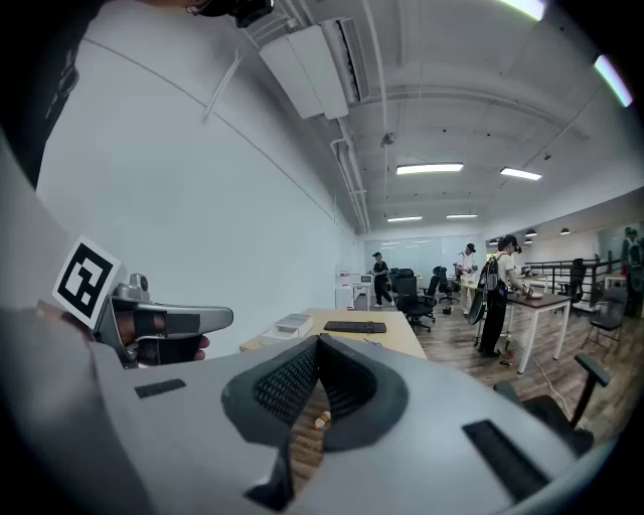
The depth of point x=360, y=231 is 546 cm.
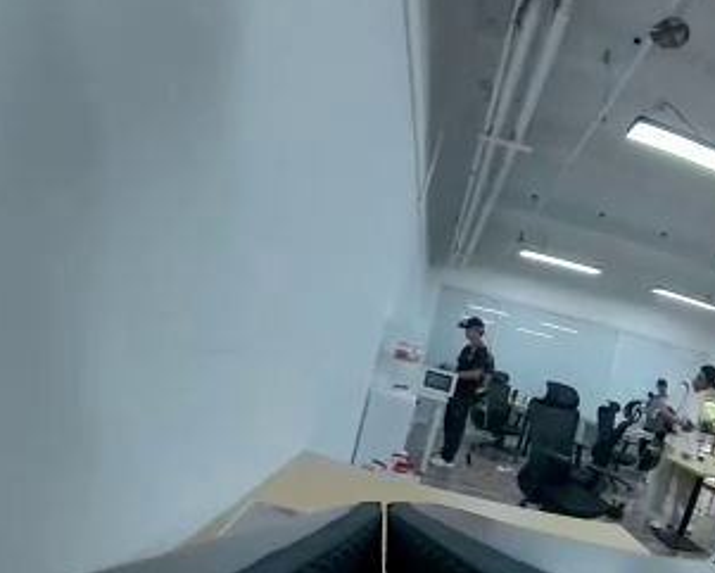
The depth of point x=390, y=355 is 208 cm.
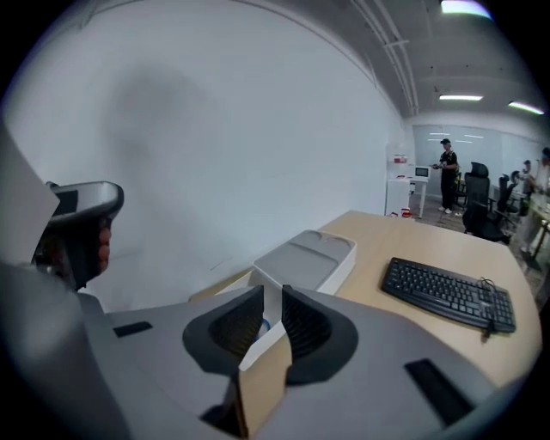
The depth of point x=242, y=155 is 38 cm.
